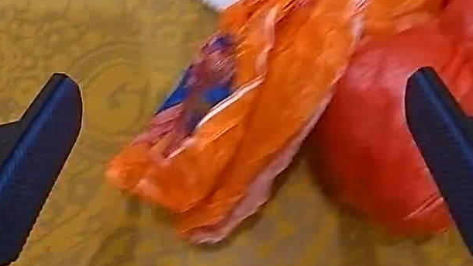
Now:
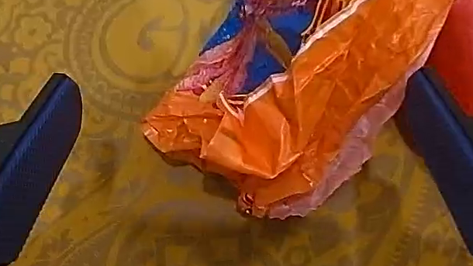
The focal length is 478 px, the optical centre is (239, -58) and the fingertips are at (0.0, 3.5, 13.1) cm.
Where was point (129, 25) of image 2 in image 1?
[102, 89]
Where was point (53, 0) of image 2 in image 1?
[43, 65]
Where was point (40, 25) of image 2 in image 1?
[33, 85]
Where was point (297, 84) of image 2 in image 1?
[200, 145]
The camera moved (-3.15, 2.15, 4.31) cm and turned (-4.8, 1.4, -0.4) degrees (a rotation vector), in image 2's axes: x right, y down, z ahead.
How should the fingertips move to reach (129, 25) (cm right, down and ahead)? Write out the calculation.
Same point in image 1: (102, 89)
Lens distortion: too large to triangulate
Depth by eye ≈ 19.5 cm
Right of the camera ≈ -4.7 cm
Down from the camera ≈ 3.5 cm
Offset = (right, down, depth) - fingertips = (-4.7, 3.5, 19.5) - (0.0, 3.5, 13.1) = (-4.7, 0.0, 6.4) cm
Between the fingers? no
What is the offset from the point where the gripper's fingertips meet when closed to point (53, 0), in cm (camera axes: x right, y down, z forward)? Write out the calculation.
Same point in image 1: (43, 65)
Lens distortion: too large to triangulate
Depth by eye ≈ 20.4 cm
Right of the camera ≈ -8.5 cm
Down from the camera ≈ 2.6 cm
Offset = (right, down, depth) - fingertips = (-8.5, 2.6, 20.4) - (0.0, 3.5, 13.1) = (-8.5, -0.9, 7.3) cm
Between the fingers? no
